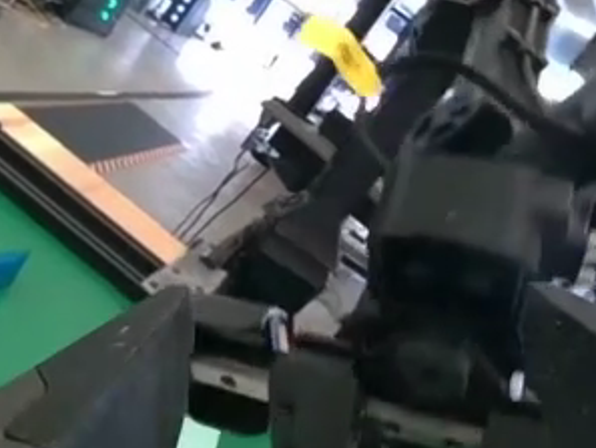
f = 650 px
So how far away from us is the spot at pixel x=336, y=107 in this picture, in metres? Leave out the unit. 1.116
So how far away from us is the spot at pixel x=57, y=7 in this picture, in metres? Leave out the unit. 4.537
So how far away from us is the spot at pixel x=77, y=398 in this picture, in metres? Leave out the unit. 0.069
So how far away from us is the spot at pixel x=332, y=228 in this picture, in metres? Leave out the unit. 0.583
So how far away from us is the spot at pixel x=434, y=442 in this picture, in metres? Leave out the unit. 0.212
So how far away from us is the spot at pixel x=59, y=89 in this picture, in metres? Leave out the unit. 3.497
